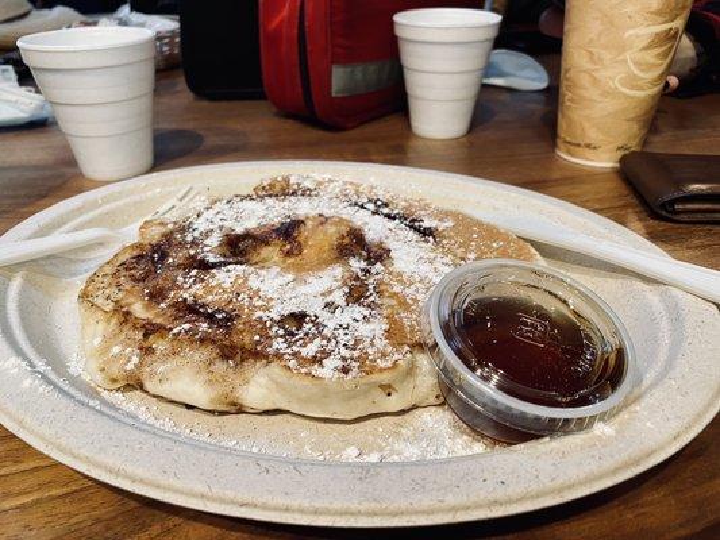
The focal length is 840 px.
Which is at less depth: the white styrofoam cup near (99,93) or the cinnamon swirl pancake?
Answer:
the cinnamon swirl pancake
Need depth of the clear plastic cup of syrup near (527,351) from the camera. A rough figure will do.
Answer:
roughly 11 inches
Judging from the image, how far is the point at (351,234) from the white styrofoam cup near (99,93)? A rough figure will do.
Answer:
roughly 7 inches
